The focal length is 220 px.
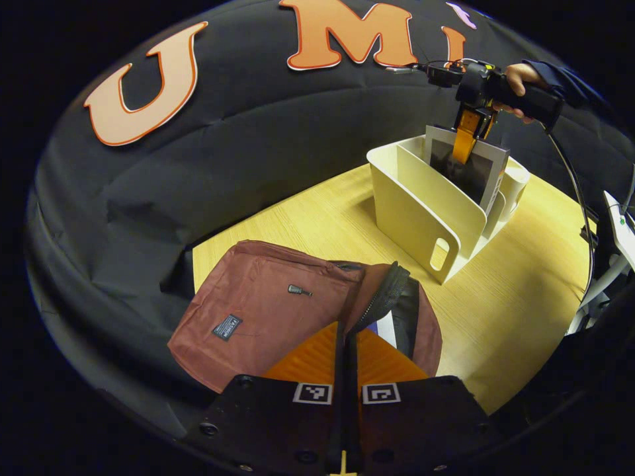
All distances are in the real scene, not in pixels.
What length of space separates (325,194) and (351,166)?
0.134 metres

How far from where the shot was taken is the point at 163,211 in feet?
1.406

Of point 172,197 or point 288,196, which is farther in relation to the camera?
point 288,196

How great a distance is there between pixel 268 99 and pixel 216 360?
522mm

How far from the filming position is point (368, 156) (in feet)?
1.161

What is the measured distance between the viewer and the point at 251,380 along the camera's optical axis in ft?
0.216

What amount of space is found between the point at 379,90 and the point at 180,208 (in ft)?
2.007

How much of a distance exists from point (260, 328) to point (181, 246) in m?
0.453

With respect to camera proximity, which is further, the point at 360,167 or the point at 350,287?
the point at 360,167

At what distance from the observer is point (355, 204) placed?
0.542 meters

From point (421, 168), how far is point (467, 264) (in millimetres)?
233

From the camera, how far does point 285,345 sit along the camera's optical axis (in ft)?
0.798

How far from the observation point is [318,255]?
46.1cm

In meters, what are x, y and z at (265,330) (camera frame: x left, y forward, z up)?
(0.075, 0.261, -0.143)

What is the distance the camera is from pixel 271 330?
26.1cm

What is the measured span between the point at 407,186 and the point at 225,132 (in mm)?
412

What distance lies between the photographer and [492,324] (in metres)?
0.242

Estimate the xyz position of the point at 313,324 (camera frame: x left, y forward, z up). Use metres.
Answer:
(0.007, 0.260, -0.131)

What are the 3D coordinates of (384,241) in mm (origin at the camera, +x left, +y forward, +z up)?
(-144, 439, -9)

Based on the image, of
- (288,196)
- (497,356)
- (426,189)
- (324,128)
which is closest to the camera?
(497,356)

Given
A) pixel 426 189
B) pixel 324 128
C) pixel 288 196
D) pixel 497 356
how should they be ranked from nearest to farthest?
pixel 497 356 → pixel 426 189 → pixel 324 128 → pixel 288 196

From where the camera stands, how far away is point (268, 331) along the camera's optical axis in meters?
0.259

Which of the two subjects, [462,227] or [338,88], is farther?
[338,88]
